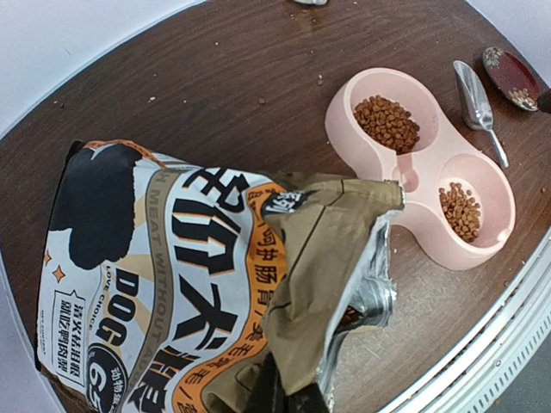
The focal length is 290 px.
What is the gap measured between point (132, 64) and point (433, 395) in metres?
0.669

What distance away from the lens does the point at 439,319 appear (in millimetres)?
316

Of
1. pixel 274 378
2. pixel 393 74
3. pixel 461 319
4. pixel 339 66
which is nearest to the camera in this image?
pixel 274 378

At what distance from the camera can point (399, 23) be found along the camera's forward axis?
1.423 feet

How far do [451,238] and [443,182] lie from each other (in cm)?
10.1

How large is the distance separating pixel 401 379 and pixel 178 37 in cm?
61.2

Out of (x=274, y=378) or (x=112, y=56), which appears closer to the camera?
(x=274, y=378)

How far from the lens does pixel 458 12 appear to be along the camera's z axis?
0.464 meters

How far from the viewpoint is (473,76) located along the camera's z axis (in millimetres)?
341

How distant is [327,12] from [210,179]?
0.450 metres

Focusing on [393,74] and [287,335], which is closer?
[287,335]

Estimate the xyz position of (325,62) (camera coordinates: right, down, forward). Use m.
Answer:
(0.065, -0.235, 0.400)

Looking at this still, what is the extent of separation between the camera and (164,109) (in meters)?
0.375

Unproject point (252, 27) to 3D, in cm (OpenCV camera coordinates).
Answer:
(-5.1, -31.5, 41.6)

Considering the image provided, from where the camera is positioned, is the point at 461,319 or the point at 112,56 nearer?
the point at 461,319

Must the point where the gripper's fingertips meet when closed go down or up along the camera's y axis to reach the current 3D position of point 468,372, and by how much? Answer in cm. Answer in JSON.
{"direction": "down", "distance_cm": 16.0}

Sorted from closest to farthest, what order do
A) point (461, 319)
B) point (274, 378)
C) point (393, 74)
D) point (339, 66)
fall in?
1. point (274, 378)
2. point (461, 319)
3. point (393, 74)
4. point (339, 66)

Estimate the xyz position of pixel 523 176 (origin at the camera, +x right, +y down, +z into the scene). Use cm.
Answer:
(40.3, -6.5, 36.8)

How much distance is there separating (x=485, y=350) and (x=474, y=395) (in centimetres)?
6.6

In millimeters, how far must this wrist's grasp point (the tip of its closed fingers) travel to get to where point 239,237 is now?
75

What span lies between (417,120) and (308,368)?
38.4cm

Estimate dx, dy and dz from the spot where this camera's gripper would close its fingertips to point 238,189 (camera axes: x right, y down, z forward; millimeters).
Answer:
(-27, -68, 74)

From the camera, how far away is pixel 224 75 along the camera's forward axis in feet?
1.280

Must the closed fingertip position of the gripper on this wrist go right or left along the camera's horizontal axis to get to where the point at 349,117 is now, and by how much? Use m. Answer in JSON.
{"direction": "right", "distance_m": 0.076}

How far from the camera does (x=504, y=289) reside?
32.5 centimetres

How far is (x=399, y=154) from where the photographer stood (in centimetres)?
35.1

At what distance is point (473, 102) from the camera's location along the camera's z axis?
345 millimetres
